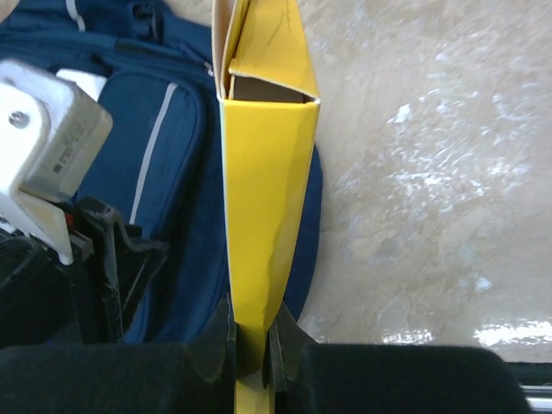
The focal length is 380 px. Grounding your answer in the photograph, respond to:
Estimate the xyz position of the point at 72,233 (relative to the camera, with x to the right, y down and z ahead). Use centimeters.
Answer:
(-9.3, 1.2, 16.5)

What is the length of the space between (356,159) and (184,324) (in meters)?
0.20

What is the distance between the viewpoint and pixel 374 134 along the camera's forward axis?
0.32 meters

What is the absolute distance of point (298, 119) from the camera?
0.07 meters

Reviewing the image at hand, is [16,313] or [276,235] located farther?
[16,313]

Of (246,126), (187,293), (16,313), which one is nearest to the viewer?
(246,126)

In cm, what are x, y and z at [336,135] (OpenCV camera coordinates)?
(5.3, -6.3, 33.5)

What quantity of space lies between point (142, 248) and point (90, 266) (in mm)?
46

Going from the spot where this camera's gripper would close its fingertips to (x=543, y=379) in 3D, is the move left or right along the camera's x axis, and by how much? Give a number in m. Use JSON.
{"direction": "right", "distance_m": 0.032}

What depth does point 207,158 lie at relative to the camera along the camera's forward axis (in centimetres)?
30.0

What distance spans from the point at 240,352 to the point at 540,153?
0.28m

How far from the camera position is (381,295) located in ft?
1.06

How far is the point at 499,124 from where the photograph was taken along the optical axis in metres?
0.29

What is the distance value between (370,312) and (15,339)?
0.855ft

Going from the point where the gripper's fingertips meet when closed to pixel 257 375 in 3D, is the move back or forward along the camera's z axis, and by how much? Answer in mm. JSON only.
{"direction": "back", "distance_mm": 31}

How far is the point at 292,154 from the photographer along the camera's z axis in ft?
0.24

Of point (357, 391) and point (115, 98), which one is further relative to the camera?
point (115, 98)

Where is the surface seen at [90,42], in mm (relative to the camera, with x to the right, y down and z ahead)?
(-186, -164, 365)

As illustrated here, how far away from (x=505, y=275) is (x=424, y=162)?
0.11 m

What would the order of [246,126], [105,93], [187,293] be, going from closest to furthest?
[246,126]
[187,293]
[105,93]

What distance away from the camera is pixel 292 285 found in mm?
303

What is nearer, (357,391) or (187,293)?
(357,391)

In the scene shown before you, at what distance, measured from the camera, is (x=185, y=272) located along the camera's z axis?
30.4 centimetres

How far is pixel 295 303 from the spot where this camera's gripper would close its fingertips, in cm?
17.0

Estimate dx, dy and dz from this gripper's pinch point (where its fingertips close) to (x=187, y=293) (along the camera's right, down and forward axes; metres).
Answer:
(-0.064, 0.033, 0.158)

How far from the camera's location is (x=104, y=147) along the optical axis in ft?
1.14
